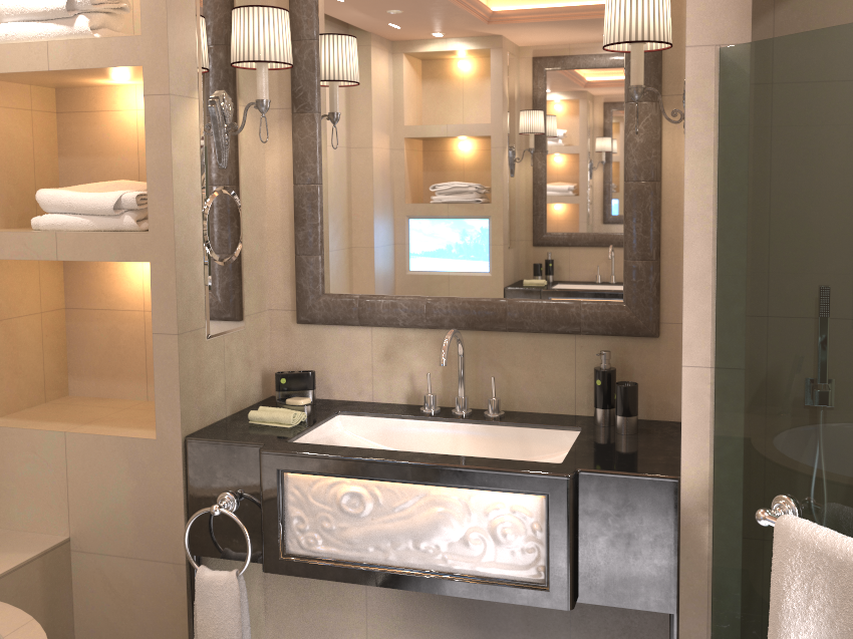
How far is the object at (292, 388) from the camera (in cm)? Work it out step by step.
Edges: (275, 387), (315, 387)
Physical span: about 12.4 cm
Span in pixels = 315 - 275 = 40 px
Focal length: about 890 px
Depth = focal length * physical span / span in pixels = 890 * 12.4 / 40 = 275.9 cm
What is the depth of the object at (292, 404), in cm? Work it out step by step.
Edges: (277, 397), (312, 406)
Physical span: about 10.8 cm
Span in pixels = sqrt((312 - 277)^2 + (406 - 397)^2) = 36 px
Depth = focal length * physical span / span in pixels = 890 * 10.8 / 36 = 267.0 cm
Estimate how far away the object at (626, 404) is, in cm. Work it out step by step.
Edges: (626, 381), (626, 435)
Physical span: about 14.8 cm
Span in pixels = 435 - 381 = 54 px
Depth = focal length * physical span / span in pixels = 890 * 14.8 / 54 = 243.9 cm
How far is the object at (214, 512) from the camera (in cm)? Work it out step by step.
Edges: (229, 493), (197, 571)
Physical span: about 22.6 cm
Span in pixels = sqrt((229 - 197)^2 + (571 - 493)^2) = 84 px
Depth = focal length * physical span / span in pixels = 890 * 22.6 / 84 = 239.5 cm
